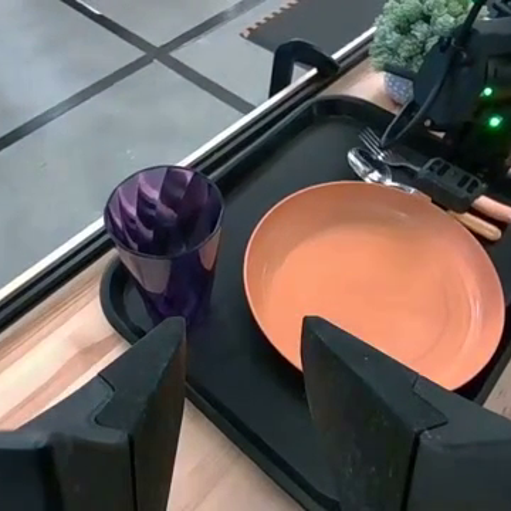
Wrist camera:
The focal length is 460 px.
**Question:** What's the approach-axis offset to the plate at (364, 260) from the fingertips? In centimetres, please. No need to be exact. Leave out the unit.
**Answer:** 38

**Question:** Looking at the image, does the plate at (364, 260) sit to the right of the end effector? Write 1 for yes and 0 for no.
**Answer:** 1

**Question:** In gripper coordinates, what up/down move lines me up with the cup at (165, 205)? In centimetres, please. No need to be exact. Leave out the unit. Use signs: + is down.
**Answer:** 3

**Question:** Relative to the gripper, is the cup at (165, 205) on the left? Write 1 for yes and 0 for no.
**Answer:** 1

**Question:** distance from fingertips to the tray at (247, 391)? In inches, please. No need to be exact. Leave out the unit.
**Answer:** 13

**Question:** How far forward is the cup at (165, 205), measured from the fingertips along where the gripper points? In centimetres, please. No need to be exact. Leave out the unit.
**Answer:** 27

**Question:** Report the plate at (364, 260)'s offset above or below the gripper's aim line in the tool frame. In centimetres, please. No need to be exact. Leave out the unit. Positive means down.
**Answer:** 12

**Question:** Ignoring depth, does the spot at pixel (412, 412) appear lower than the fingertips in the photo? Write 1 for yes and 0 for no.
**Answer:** 1

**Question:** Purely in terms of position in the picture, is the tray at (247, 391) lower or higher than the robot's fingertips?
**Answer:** lower

